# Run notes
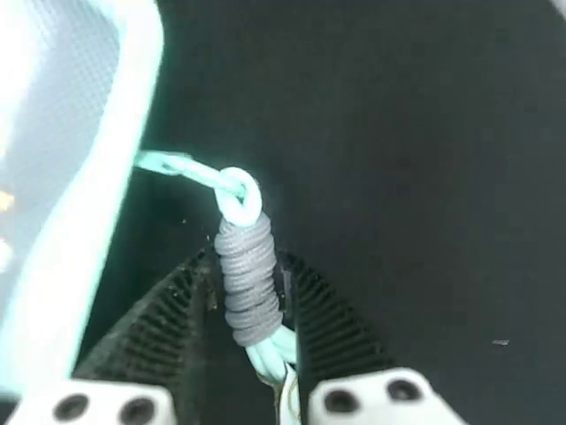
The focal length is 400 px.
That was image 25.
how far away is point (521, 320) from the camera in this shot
22cm
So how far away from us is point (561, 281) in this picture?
23cm
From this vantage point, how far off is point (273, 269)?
13cm
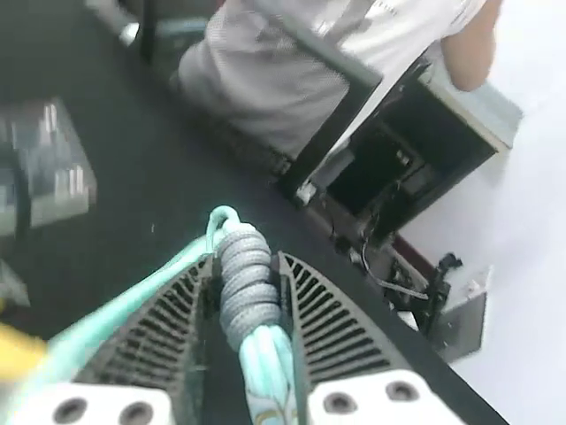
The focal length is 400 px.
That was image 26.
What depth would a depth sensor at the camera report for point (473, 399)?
52cm
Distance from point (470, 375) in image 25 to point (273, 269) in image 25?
15cm
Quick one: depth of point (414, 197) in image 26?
166cm
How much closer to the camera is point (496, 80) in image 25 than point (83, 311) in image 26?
14cm
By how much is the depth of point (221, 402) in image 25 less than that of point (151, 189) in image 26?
31cm
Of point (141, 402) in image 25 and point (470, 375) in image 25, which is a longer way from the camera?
Point (470, 375) in image 25
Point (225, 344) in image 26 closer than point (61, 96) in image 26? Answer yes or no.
Yes
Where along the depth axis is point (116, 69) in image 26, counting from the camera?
58cm
